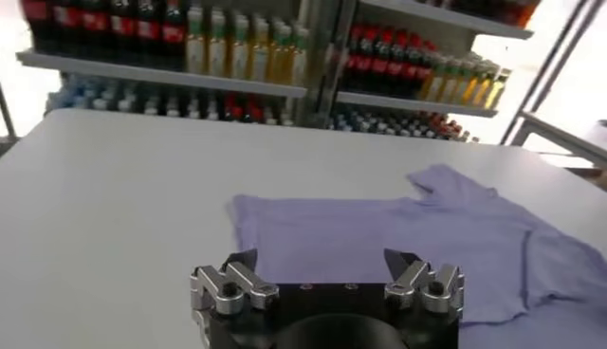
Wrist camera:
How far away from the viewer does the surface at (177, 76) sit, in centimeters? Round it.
Approximately 102 centimeters.
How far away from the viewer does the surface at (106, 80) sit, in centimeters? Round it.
Approximately 116 centimeters.
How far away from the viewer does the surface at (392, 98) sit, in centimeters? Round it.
Approximately 129 centimeters.
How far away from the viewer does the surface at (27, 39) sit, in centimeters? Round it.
Approximately 95 centimeters.
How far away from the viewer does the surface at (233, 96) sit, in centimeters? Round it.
Approximately 124 centimeters.
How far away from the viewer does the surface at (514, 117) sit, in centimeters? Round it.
Approximately 143 centimeters.
